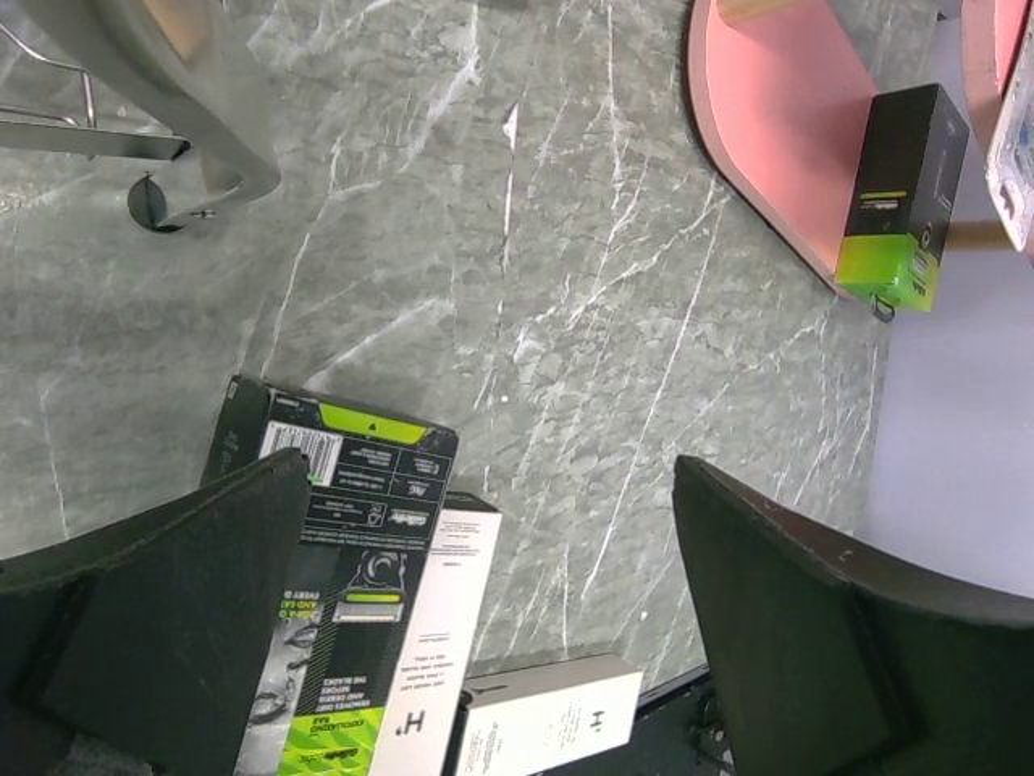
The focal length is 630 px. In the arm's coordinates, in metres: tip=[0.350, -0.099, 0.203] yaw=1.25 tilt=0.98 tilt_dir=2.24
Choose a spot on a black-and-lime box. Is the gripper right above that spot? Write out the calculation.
Black-and-lime box: at (378, 464)
Going straight down, the gripper lands at: (286, 404)
Gap right in the image ≈ 0.041 m
Gap up in the image ≈ -0.031 m
Image right, in the arm's axes = (cos(yaw), sin(yaw)) = (cos(1.25), sin(1.25)) = (0.315, 0.949)
Image up, in the arm's axes = (-sin(yaw), cos(yaw)) = (-0.949, 0.315)
Move = gap right × image right + gap up × image up = 0.041 × (0.315, 0.949) + (-0.031) × (-0.949, 0.315) = (0.042, 0.029) m
Target = tip + move = (0.350, -0.099) + (0.042, 0.029) = (0.392, -0.070) m
Length of the move = √(0.042² + 0.029²) = 0.051 m
Lined up (within 0.02 m)? 0.051 ≥ 0.02, so no
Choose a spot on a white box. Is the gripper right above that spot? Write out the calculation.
White box: at (533, 720)
Going straight down, the gripper lands at: (286, 404)
Gap right in the image ≈ 0.162 m
Gap up in the image ≈ -0.220 m
Image right, in the arm's axes = (cos(yaw), sin(yaw)) = (cos(1.25), sin(1.25)) = (0.315, 0.949)
Image up, in the arm's axes = (-sin(yaw), cos(yaw)) = (-0.949, 0.315)
Move = gap right × image right + gap up × image up = 0.162 × (0.315, 0.949) + (-0.220) × (-0.949, 0.315) = (0.260, 0.084) m
Target = tip + move = (0.350, -0.099) + (0.260, 0.084) = (0.610, -0.015) m
Length of the move = √(0.260² + 0.084²) = 0.273 m
Lined up (within 0.02 m)? 0.273 ≥ 0.02, so no
